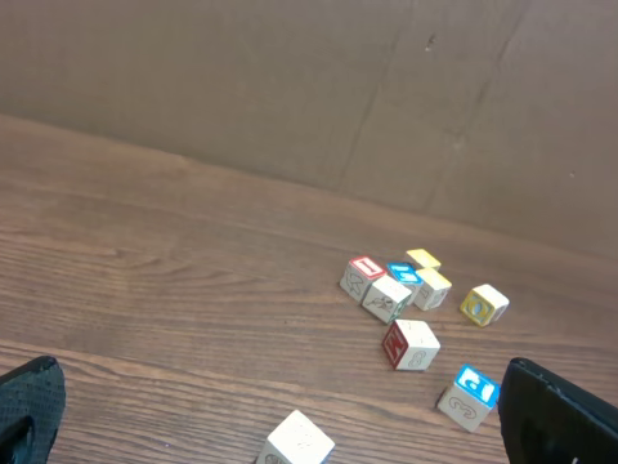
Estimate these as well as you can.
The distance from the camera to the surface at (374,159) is 24.5 inches.
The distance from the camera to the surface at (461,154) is 24.8 inches.
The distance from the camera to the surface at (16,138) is 19.0 inches.
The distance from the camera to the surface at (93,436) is 8.9 inches.
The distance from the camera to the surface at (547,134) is 24.7 inches.
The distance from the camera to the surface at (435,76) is 22.5 inches.
